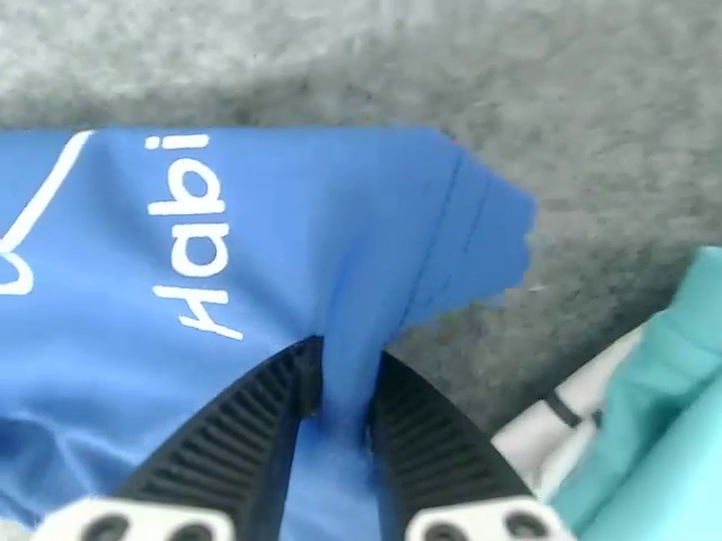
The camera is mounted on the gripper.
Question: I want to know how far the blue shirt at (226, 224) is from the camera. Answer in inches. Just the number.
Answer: 5.2

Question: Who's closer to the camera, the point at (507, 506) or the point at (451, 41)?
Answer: point at (507, 506)

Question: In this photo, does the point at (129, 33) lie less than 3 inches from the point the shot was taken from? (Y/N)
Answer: N

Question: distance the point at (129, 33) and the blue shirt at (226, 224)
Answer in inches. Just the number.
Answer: 2.1

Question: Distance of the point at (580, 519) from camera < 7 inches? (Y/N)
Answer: Y

